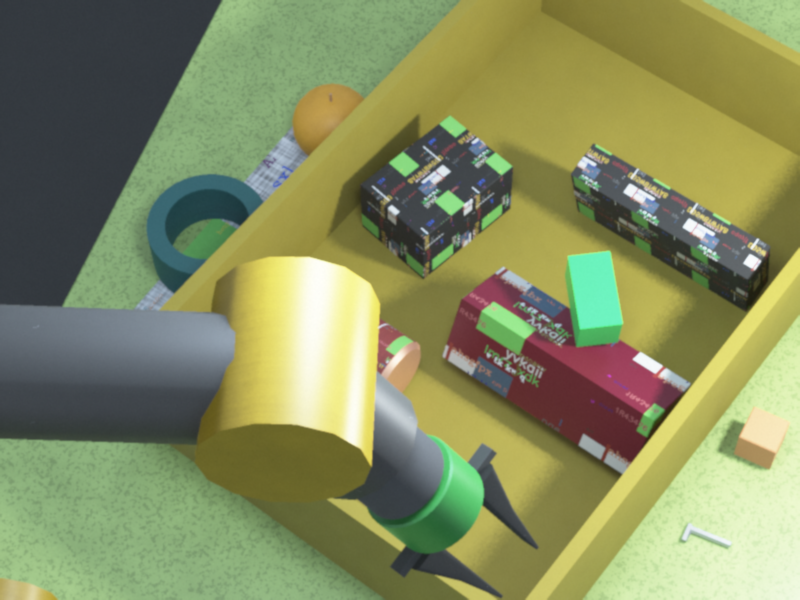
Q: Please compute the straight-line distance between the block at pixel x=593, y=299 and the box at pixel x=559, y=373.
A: about 0.2 feet
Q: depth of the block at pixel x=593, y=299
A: about 4.9 feet
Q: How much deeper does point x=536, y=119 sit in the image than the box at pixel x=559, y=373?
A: about 0.8 feet
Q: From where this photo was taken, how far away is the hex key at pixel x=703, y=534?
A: about 4.9 feet
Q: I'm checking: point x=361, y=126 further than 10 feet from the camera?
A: no
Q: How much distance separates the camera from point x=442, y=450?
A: about 3.3 feet
